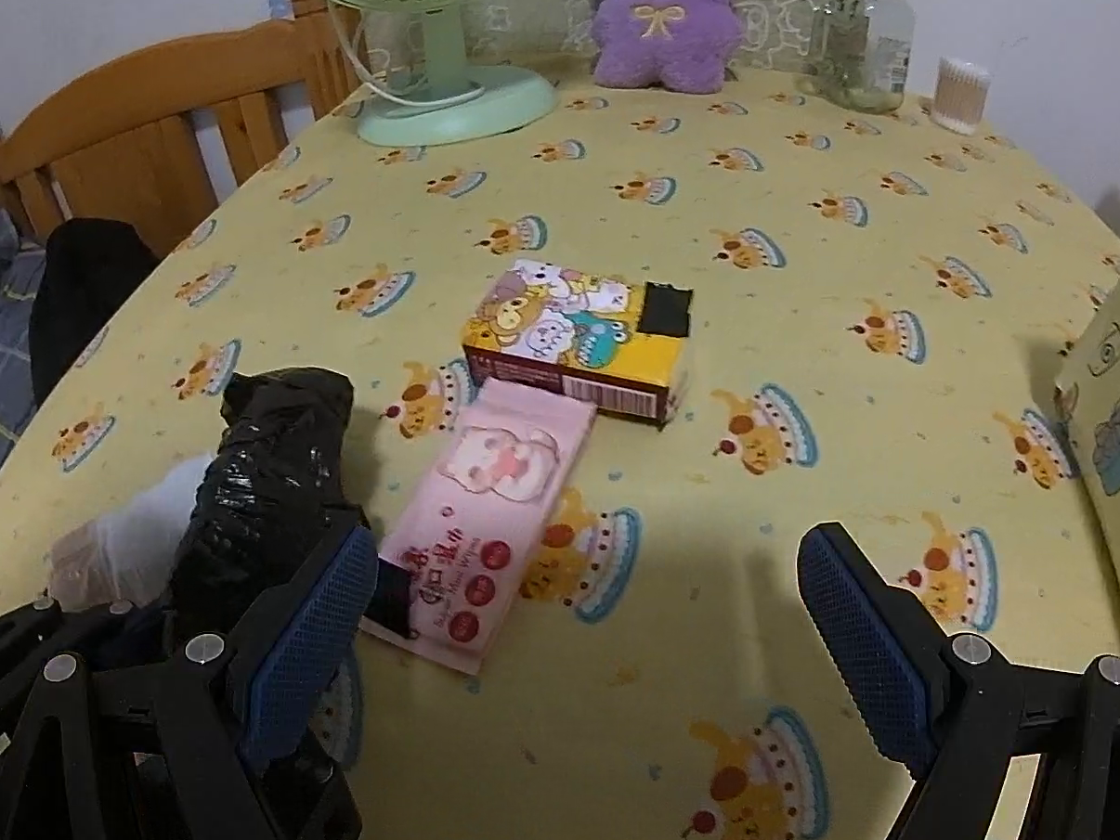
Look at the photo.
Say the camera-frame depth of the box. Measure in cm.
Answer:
18.5 centimeters
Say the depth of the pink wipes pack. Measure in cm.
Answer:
15.3 centimeters
